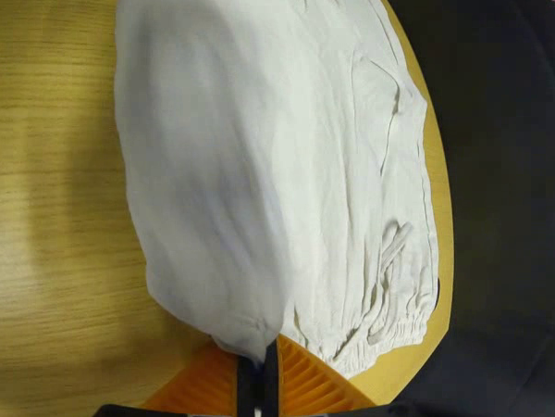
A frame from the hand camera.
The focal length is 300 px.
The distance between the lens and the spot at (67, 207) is 83mm.
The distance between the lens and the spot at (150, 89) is 95mm.
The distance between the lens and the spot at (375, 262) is 197mm.
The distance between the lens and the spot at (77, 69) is 82mm.
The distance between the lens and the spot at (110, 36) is 90mm.
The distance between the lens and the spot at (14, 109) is 66mm.
